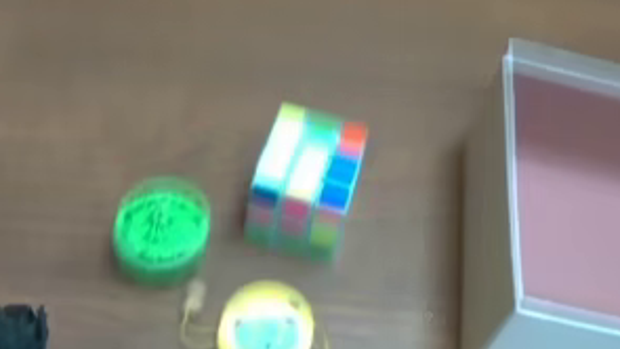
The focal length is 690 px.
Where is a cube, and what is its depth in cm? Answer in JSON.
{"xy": [305, 179], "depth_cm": 38.4}
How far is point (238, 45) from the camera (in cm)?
53.3
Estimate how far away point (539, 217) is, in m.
0.476
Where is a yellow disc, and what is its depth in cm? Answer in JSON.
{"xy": [263, 339], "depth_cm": 36.2}
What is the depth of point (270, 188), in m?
0.377
